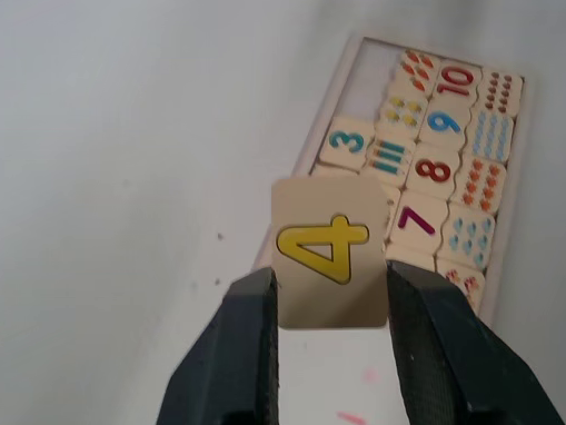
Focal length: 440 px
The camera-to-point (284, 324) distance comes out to 10 centimeters.
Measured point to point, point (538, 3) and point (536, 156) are 14 centimeters apart.
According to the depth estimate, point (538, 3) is 33 centimeters from the camera.
